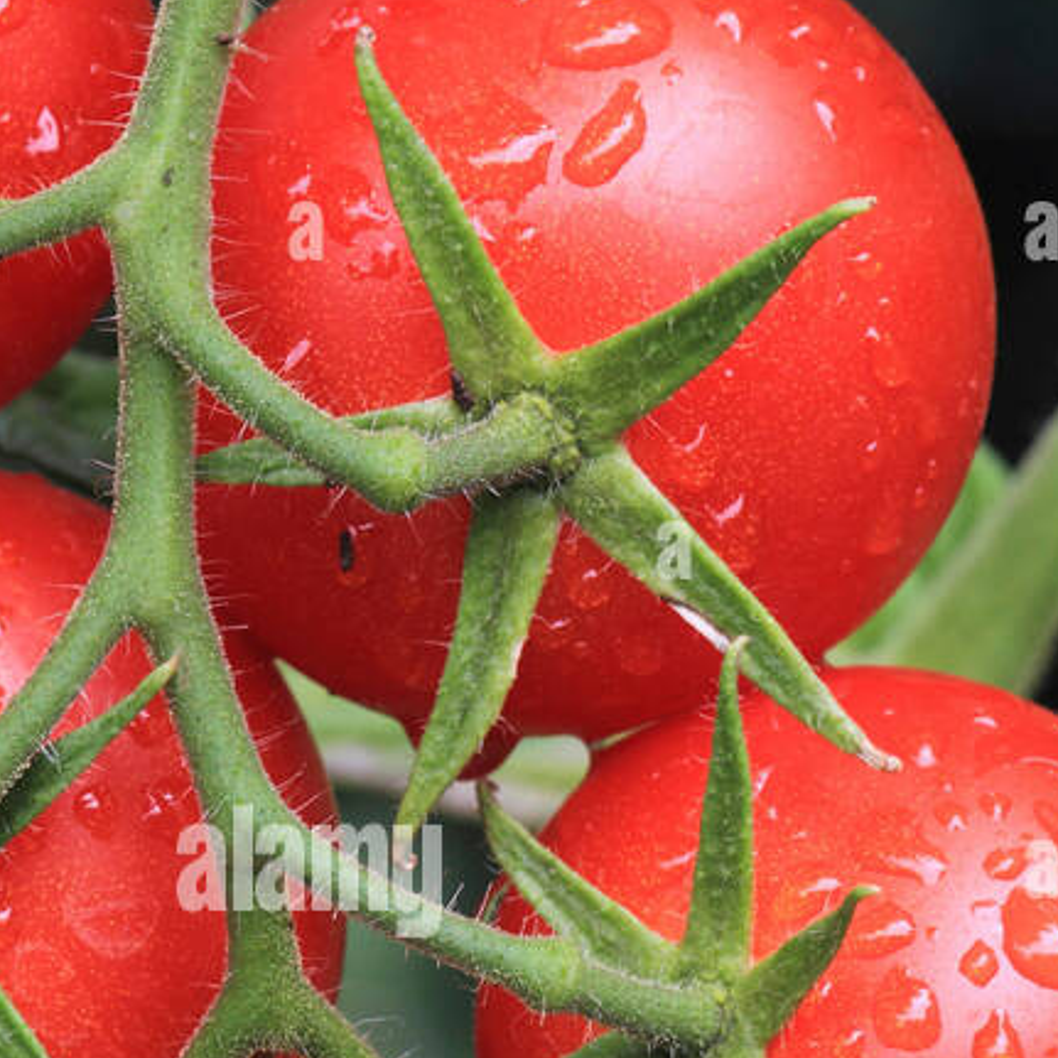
**Camera distance of the green calyx at pixel (573, 455)? Tell me briefly.**
12.6 inches, roughly.

**Find the distance between pixel (948, 767) and the camera. Tell me briefly.**
13.5 inches or so.

**Checking: how far is pixel (828, 1046) from the green calyx at pixel (573, 455)? Tell me briefly.**
That's roughly 1.8 inches.

**Any idea how far pixel (902, 423) is from pixel (60, 8)? Tell me briefly.**
Approximately 2.7 inches.

